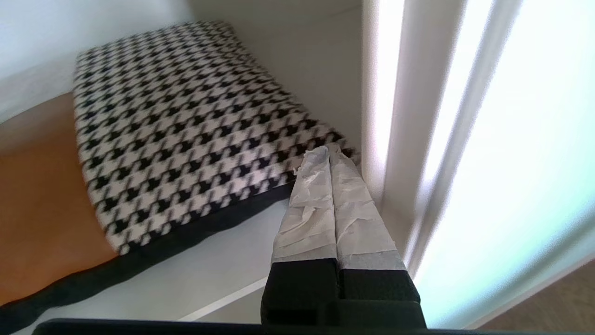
Depth reading at the spot at (410, 217)? (Unit: meters)
I'd estimate 0.170 m.
What's the camera depth reading for the spot at (388, 192)? (Unit: meters)
0.171 m.
Please estimate how far the spot at (343, 86) lies from the spot at (220, 29). (Unit: meters)
My estimate is 0.220 m.
